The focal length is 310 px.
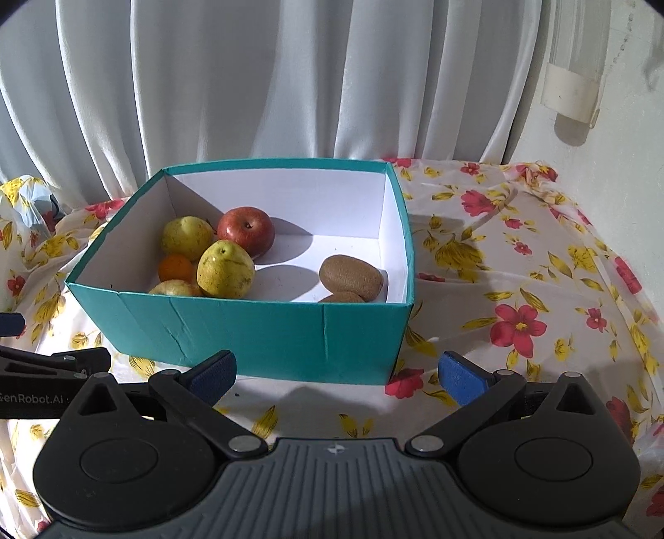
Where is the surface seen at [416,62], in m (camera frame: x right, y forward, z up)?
(0.133, 0.406, 0.357)

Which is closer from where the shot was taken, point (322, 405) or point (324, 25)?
point (322, 405)

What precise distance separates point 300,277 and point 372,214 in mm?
116

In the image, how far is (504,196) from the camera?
0.472 m

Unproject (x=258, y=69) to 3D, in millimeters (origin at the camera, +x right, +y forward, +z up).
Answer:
(-122, 395, 332)

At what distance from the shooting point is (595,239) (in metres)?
0.385

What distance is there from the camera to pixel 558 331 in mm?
291

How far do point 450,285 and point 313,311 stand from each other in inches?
8.04

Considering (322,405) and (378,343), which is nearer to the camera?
(378,343)

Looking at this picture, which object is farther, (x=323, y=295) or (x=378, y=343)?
(x=323, y=295)

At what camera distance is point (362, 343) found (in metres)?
0.209

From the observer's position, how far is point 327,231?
0.394 meters

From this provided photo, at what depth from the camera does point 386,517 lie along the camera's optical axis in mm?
37

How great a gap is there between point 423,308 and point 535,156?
1.541 feet

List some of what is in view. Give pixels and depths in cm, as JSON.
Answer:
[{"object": "teal box", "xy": [257, 336], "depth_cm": 20.7}, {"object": "tablecloth", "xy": [518, 290], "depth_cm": 33.4}, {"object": "white pipe", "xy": [572, 95], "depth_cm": 30.8}, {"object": "red apple", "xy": [247, 230], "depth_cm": 33.2}]

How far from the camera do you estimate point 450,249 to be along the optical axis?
1.264ft

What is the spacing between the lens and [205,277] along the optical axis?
269mm

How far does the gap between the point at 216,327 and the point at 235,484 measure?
0.571 feet
